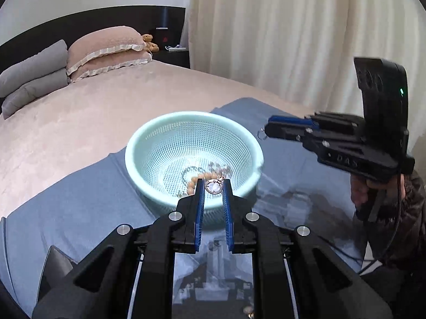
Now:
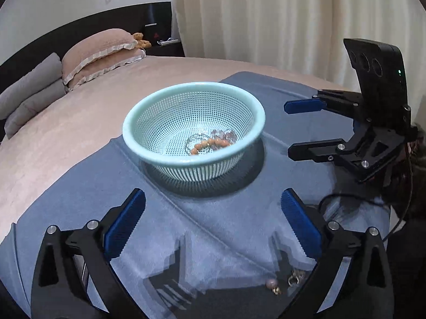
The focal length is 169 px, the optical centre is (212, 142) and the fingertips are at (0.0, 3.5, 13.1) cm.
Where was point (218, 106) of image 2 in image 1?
[218, 139]
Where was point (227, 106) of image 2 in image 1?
[227, 141]
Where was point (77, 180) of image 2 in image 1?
[74, 189]
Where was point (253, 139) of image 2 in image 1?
[248, 189]
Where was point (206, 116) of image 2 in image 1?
[205, 145]
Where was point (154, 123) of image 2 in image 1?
[155, 148]
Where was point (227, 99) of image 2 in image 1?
[227, 134]
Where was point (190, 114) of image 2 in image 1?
[190, 142]
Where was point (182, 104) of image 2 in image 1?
[183, 131]
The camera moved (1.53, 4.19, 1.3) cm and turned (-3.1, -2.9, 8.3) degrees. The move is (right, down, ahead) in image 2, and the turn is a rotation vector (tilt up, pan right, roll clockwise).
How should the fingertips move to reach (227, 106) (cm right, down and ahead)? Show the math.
Same point in image 1: (227, 141)
Lens distortion: small
Corrected for the turn = (227, 141) rotated by (3.1, 2.9, -8.3) degrees = (235, 129)
Disparity in y = 129 − 106 = 23 px
Pixels from centre = 129 − 142 = -13 px
Depth = (focal length × move down − pixels from centre × move ahead) / disparity = (169 × 4.19 − (-13) × 1.3) / 23 = (708.11 − (-16.9)) / 23 = 725.01 / 23 = 31.5 cm
Right of the camera = (x − centre x) × depth / focal length = (227 − 212) × 31.5 / 169 = 2.8 cm
Down from the camera = (y − centre y) × depth / focal length = (106 − 142) × 31.5 / 169 = -6.7 cm
From the fingertips = (right, down, depth) − fingertips = (2.8, -6.7, 31.5) − (0.0, 3.5, 13.1) = (2.8, -10.2, 18.4) cm
If I closed now, would that point be between the fingertips? no
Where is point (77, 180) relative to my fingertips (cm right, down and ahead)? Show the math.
Same point in image 1: (74, 189)
Lens distortion: too large to triangulate
Depth ≈ 22.4 cm
Right of the camera ≈ -23.9 cm
Down from the camera ≈ 6.7 cm
From the fingertips = (right, down, depth) − fingertips = (-23.9, 6.7, 22.4) − (0.0, 3.5, 13.1) = (-23.9, 3.2, 9.3) cm
If I closed now, would that point be between the fingertips? no
